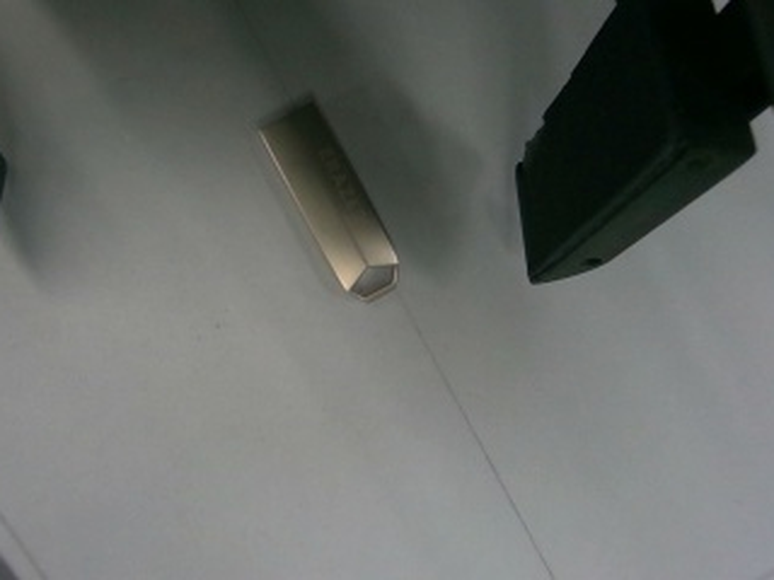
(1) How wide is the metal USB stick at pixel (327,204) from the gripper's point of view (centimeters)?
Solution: 1.3 cm
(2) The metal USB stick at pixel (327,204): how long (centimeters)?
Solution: 4.0 cm
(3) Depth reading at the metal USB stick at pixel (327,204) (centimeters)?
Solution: 10.3 cm
